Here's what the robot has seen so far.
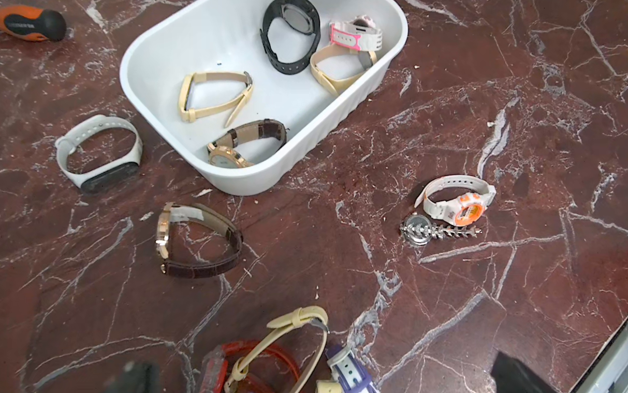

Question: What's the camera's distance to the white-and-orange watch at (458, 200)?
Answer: 0.297 meters, roughly.

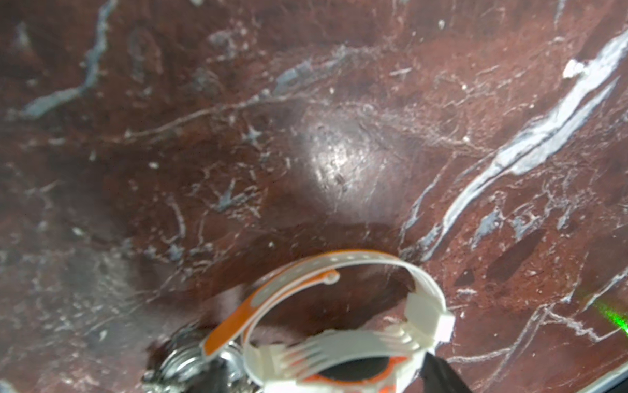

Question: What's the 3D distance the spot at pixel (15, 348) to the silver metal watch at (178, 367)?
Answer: The distance is about 0.041 meters.

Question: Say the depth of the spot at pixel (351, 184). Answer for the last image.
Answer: The camera is 0.104 meters from the spot at pixel (351, 184).

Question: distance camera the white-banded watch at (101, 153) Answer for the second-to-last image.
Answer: Maybe 0.323 meters.

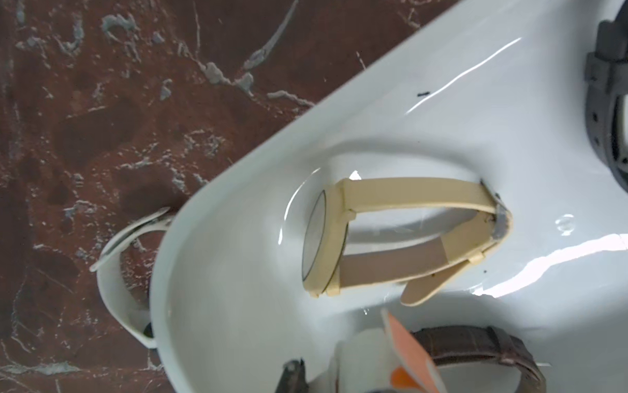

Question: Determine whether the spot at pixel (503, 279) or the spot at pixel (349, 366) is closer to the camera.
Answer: The spot at pixel (349, 366) is closer.

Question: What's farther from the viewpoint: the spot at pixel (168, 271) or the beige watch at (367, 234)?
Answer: The beige watch at (367, 234) is deeper.

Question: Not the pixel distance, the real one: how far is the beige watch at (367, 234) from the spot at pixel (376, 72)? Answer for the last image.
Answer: Best guess: 0.088 meters.

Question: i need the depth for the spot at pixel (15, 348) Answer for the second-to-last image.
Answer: The camera is 0.095 meters from the spot at pixel (15, 348).

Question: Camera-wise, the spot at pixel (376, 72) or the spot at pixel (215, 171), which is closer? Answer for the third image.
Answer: The spot at pixel (376, 72).

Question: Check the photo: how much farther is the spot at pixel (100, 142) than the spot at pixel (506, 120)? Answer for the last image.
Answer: The spot at pixel (100, 142) is 0.047 meters farther back.

